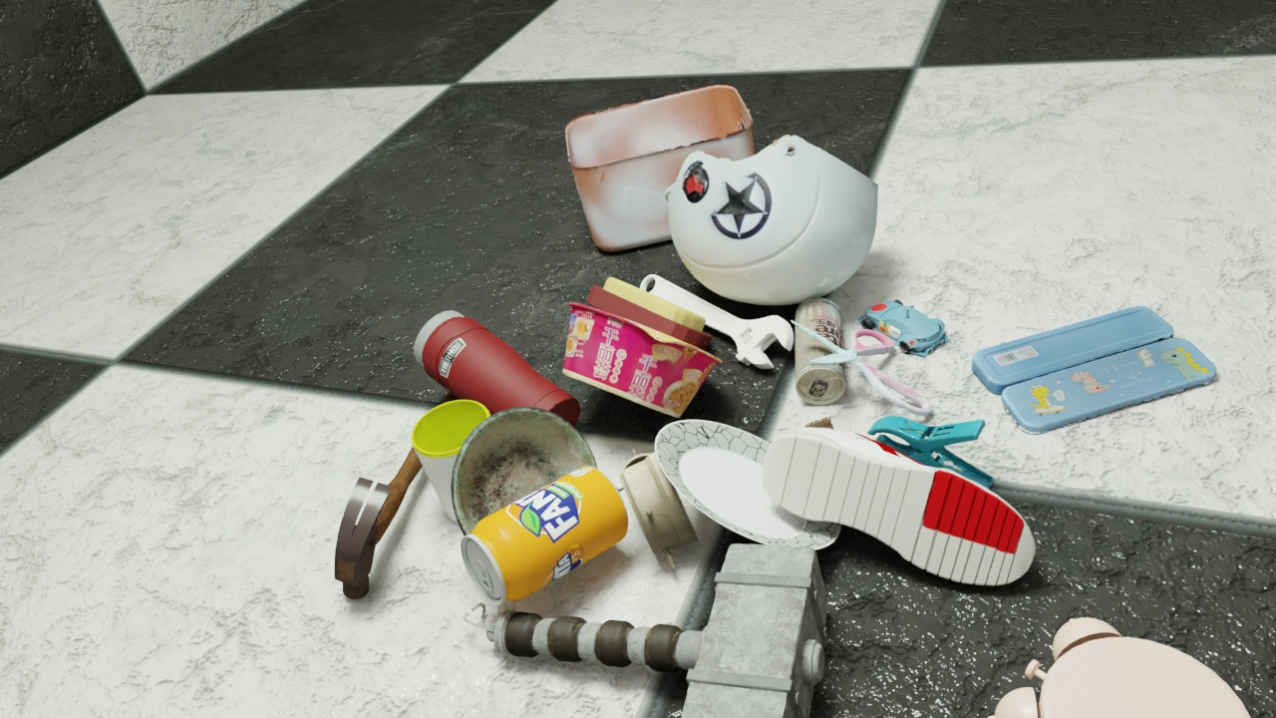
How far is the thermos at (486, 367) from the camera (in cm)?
104.8
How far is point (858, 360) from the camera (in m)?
0.962
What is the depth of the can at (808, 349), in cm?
102.8
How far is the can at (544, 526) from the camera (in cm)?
83.6
